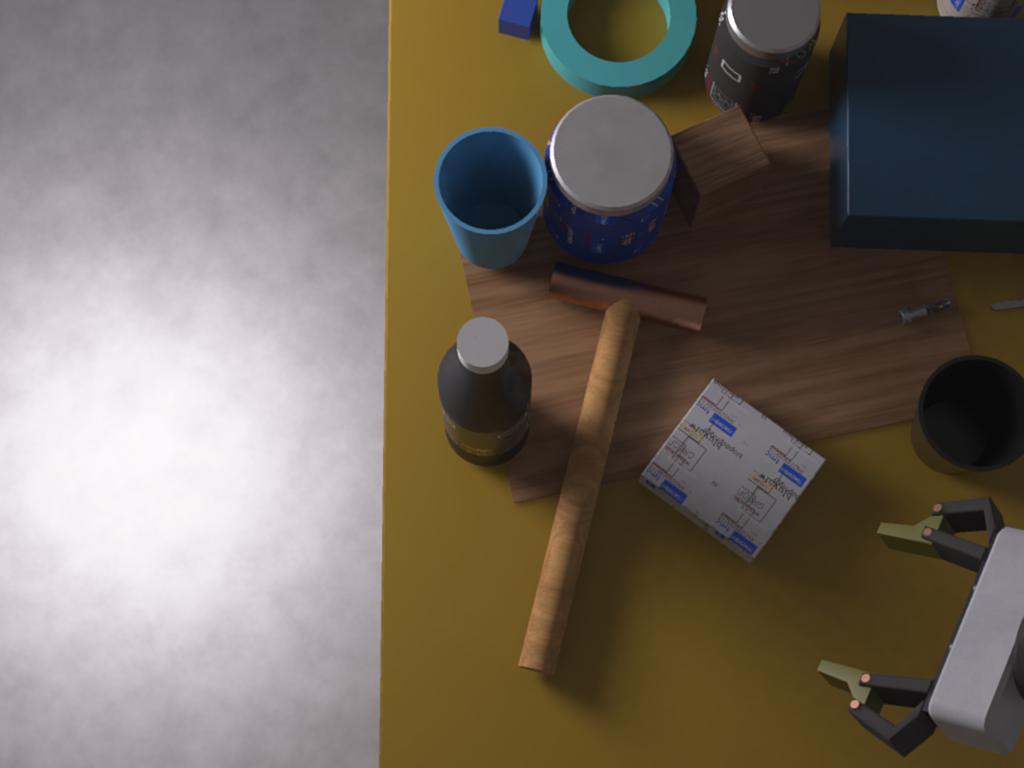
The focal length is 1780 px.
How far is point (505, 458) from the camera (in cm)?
124.0
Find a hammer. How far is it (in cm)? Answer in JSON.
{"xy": [593, 434], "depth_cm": 123.2}
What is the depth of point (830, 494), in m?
1.251
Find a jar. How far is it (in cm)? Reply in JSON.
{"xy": [761, 54], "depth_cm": 119.8}
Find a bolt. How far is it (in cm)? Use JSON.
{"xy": [922, 311], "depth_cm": 126.9}
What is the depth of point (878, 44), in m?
1.250
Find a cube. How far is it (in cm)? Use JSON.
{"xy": [518, 18], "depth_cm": 130.8}
